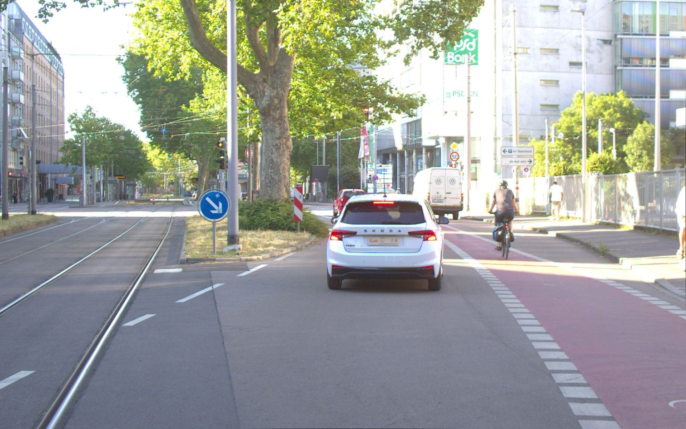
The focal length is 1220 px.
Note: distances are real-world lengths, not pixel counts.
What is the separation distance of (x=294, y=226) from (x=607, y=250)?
9.37m

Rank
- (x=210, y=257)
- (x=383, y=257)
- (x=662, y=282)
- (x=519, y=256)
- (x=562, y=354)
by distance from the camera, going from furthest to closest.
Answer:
1. (x=519, y=256)
2. (x=210, y=257)
3. (x=662, y=282)
4. (x=383, y=257)
5. (x=562, y=354)

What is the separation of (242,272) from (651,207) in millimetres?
22957

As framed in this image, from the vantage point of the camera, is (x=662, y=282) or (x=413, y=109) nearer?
(x=662, y=282)

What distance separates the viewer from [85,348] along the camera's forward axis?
11735mm

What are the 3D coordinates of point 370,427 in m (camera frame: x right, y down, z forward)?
(0.20, 1.40, 7.93)

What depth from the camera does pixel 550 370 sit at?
10465 mm

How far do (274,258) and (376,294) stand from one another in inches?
316

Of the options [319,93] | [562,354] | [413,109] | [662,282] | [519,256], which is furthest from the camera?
[413,109]

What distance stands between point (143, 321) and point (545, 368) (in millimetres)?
5327

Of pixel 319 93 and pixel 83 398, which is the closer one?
pixel 83 398

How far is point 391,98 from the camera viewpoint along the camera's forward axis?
48.3 metres

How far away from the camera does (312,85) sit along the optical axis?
4399 centimetres

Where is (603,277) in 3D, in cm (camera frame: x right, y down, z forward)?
(476, 121, 2217)

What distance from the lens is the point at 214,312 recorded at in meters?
15.0

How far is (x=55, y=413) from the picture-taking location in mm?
8444

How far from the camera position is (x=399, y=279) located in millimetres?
17462

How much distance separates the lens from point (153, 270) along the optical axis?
76.6 feet

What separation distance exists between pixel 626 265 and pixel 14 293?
44.9ft

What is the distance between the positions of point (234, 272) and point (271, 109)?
54.5 feet

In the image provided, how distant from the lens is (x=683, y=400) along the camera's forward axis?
909cm

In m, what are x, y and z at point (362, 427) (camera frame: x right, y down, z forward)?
(0.14, 1.40, 7.97)

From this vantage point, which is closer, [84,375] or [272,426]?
[272,426]
